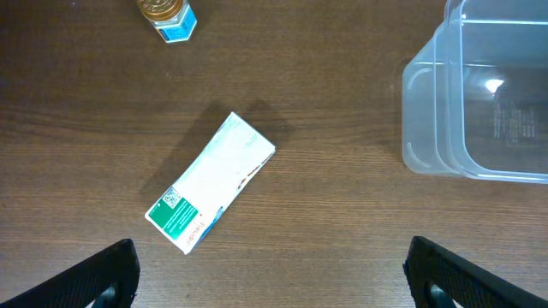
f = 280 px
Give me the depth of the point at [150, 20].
About 25.3 cm.
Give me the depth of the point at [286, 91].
About 28.1 cm.
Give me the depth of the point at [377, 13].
About 29.1 cm.
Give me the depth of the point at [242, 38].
About 29.0 cm.
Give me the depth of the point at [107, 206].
About 26.8 cm.
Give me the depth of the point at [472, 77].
About 27.9 cm.
